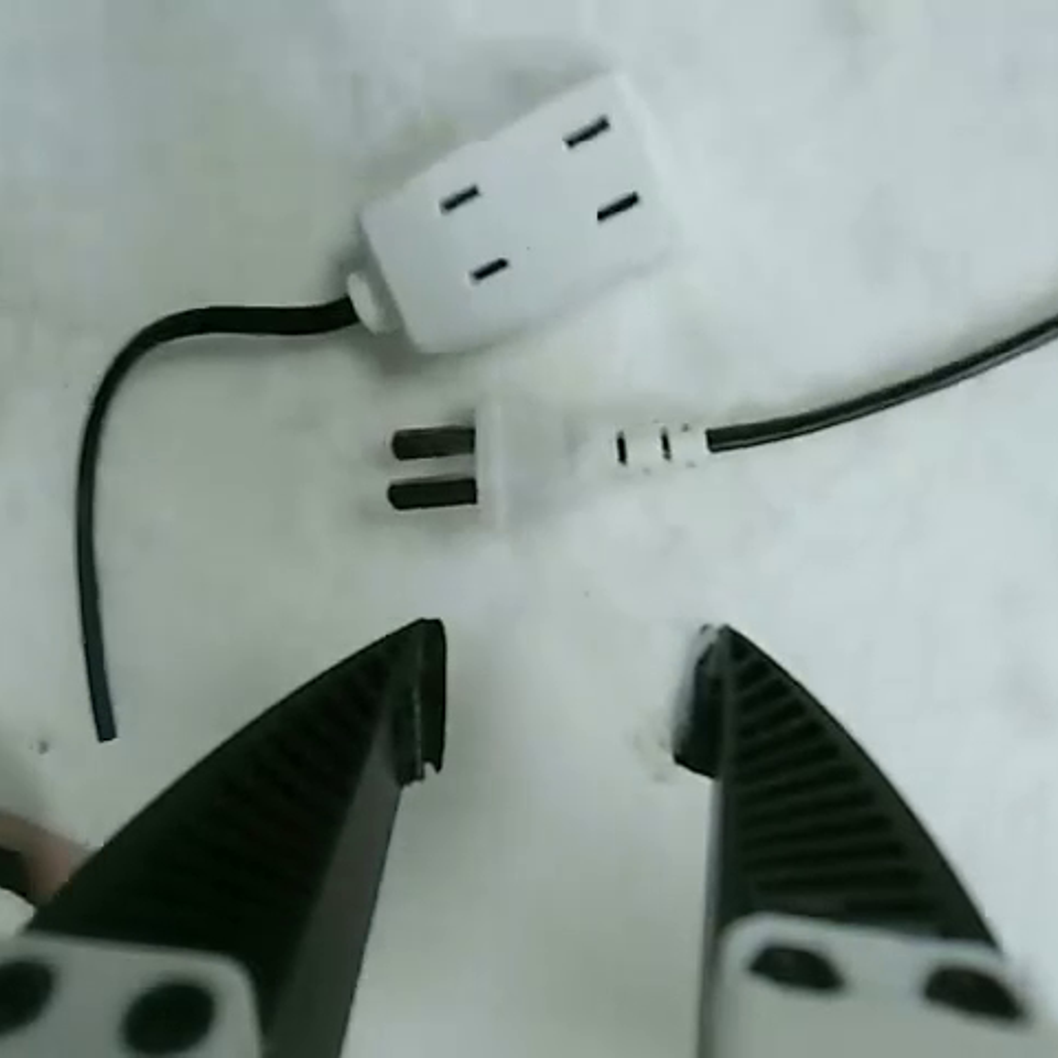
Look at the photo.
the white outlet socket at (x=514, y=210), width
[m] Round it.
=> 0.03 m.
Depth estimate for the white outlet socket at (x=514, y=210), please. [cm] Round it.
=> 17 cm.
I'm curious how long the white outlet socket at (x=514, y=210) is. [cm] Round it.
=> 5 cm.
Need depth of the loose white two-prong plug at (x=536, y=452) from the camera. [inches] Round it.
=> 7 in.
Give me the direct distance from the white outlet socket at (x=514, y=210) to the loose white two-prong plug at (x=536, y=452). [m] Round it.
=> 0.04 m.
